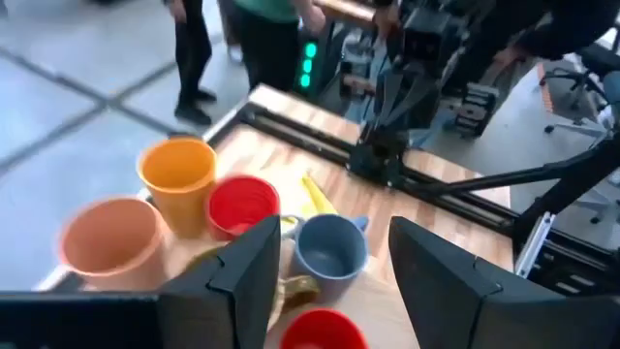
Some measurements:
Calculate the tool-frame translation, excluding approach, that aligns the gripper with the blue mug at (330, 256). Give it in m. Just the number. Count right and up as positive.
[+0.01, -0.19]

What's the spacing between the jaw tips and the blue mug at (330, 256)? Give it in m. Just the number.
0.32

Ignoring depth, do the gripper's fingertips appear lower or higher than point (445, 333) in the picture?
higher

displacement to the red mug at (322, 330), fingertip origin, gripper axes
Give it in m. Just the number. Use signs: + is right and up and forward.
[+0.00, -0.21, +0.16]

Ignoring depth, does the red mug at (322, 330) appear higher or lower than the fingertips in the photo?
lower

